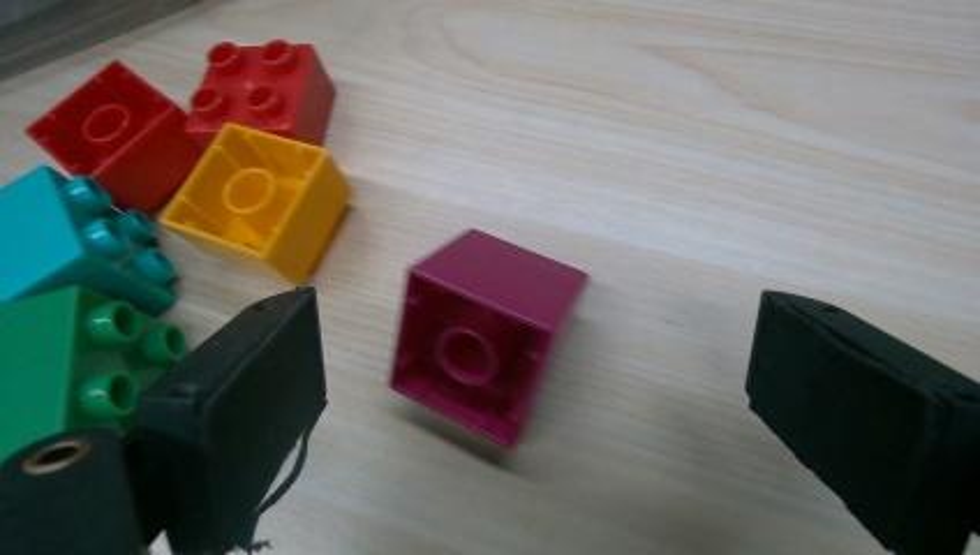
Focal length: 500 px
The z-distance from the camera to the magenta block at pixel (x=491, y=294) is 10 cm.
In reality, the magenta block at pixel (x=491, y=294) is 3 cm wide.
